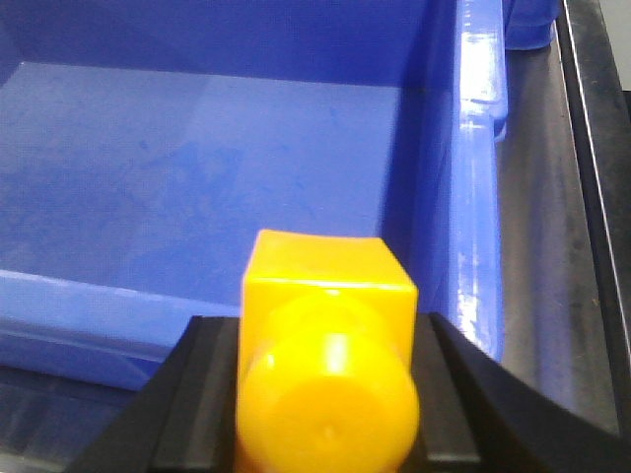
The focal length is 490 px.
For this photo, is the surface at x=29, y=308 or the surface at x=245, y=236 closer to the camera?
the surface at x=29, y=308
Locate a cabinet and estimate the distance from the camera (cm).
The camera can't see the cabinet from here.
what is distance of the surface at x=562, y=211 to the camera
38.0 centimeters
